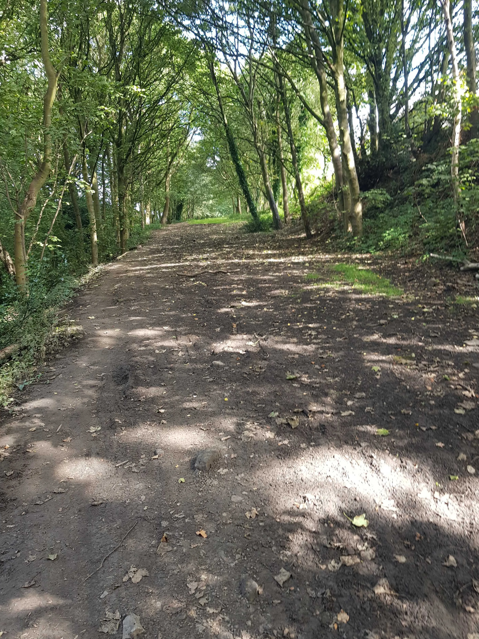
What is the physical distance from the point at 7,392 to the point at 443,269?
9.08m

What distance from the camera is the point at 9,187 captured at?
420 inches

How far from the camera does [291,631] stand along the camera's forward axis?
2493mm

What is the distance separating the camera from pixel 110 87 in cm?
1154

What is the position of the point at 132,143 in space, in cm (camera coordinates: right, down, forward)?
(-509, -834, 1889)

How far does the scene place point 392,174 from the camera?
660 inches

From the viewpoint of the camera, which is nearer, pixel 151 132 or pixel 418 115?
pixel 418 115

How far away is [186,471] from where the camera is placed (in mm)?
3939

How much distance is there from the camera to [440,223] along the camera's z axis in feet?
34.4

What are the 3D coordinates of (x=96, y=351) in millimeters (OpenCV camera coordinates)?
(-2565, 564, 7124)

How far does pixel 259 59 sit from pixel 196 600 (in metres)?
21.0

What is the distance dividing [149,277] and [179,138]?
23.7m

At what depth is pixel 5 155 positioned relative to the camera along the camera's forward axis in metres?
9.10

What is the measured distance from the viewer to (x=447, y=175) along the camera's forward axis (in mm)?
9904

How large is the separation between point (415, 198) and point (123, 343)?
36.9 feet

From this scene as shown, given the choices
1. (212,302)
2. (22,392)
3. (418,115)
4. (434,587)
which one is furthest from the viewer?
(418,115)

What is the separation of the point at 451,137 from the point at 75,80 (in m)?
12.0

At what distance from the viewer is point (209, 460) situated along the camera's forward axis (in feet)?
13.1

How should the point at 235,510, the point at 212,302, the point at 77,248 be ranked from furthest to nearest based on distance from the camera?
the point at 77,248 → the point at 212,302 → the point at 235,510

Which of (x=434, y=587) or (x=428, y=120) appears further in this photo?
(x=428, y=120)

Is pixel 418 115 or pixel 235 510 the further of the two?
pixel 418 115

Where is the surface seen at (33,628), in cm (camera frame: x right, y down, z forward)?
(-133, 200, 258)

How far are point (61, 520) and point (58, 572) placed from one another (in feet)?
1.77
